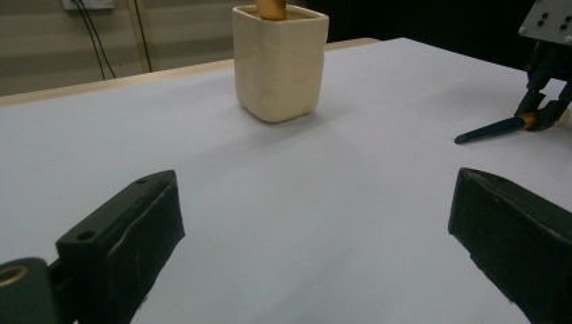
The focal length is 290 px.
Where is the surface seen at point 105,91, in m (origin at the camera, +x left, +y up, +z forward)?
(0.234, 0.092, 0.378)

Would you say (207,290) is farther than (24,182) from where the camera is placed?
No

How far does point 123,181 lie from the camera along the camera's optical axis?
0.795 ft

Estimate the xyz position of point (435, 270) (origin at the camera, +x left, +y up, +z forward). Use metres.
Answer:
(-0.098, -0.071, 0.191)

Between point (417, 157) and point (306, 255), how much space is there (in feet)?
0.558

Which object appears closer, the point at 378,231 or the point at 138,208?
the point at 138,208

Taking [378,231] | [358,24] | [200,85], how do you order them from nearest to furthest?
[378,231], [200,85], [358,24]

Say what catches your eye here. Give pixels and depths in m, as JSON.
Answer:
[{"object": "cup", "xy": [281, 61], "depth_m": 0.284}, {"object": "brush", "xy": [489, 128], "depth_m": 0.329}]

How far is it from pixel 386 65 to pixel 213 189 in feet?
1.379

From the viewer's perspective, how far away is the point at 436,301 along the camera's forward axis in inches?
6.84

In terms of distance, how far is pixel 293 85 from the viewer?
1.013 ft

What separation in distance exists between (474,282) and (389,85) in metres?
0.328

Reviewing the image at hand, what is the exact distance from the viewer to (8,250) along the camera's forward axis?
0.609 feet

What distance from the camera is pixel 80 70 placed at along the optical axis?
3.954 feet

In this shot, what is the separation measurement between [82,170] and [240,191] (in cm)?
14.0

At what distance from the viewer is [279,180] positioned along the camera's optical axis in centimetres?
25.6

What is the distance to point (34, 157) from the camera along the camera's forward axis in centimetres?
26.2

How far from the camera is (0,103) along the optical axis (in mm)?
368
